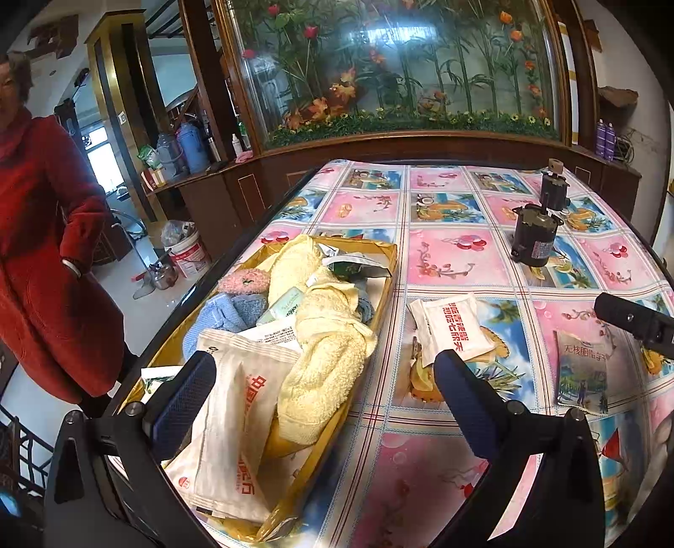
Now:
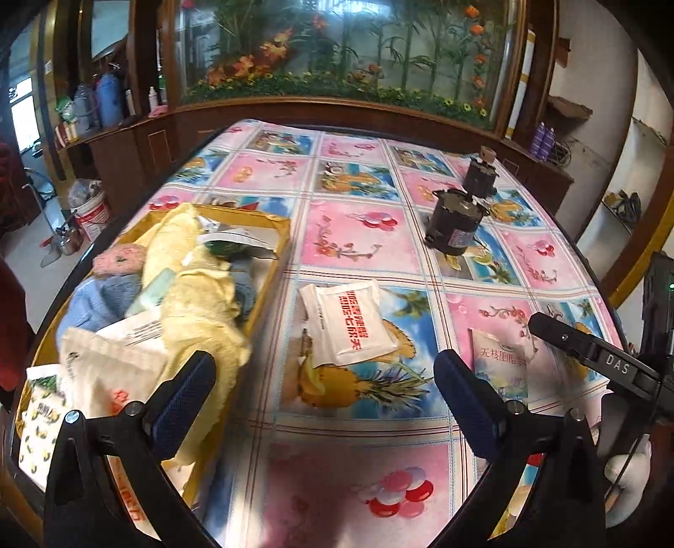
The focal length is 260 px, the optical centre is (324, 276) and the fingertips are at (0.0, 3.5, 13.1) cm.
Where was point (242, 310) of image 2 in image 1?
[363, 320]
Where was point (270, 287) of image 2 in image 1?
[386, 299]
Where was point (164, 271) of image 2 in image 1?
[292, 289]
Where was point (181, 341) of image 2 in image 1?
[318, 334]
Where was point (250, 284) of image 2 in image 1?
[368, 299]
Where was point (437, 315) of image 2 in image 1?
[526, 320]
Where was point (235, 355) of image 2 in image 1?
[363, 347]
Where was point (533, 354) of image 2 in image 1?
[612, 351]
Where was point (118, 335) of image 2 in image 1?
[250, 339]
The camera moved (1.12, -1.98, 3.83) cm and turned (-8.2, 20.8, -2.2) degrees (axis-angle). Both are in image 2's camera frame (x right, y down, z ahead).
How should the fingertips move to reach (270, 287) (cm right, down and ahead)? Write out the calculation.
Same point in image 1: (386, 299)
Lens distortion: small
Without the rotation = (386, 299) rotated by (8.2, -20.8, 2.2) degrees = (290, 262)
Parallax in y = 262 − 287 = -25 px
Pixels from centre = 262 − 276 = -14 px
Depth = (focal length × move down − pixels from centre × move ahead) ÷ parallax = (260 × (-1.98) − (-14) × 3.83) ÷ (-25) = (-514.8 − (-53.62)) ÷ (-25) = -461.18 ÷ (-25) = 18.4 cm
Right of the camera = (x − centre x) × depth ÷ focal length = (270 − 324) × 18.4 ÷ 260 = -3.8 cm
Down from the camera = (y − centre y) × depth ÷ focal length = (287 − 276) × 18.4 ÷ 260 = 0.8 cm
Offset = (right, down, depth) − fingertips = (-3.8, 0.8, 18.4) − (0.0, 3.5, 13.1) = (-3.8, -2.7, 5.3) cm
Would the fingertips close on that exact spot? no
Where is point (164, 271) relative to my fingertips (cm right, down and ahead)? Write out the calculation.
Same point in image 1: (292, 289)
Lens distortion: noticeable, but triangulation still works here
Without the rotation = (292, 289) rotated by (8.2, -20.8, 2.2) degrees = (187, 247)
Parallax in y = 247 − 271 = -24 px
Pixels from centre = 247 − 276 = -29 px
Depth = (focal length × move down − pixels from centre × move ahead) ÷ parallax = (260 × (-1.98) − (-29) × 3.83) ÷ (-24) = (-514.8 − (-111.07)) ÷ (-24) = -403.73 ÷ (-24) = 16.8 cm
Right of the camera ≈ -11.9 cm
Down from the camera ≈ -0.4 cm
Offset = (right, down, depth) − fingertips = (-11.9, -0.4, 16.8) − (0.0, 3.5, 13.1) = (-11.9, -3.9, 3.7) cm
Would the fingertips close on that exact spot? no
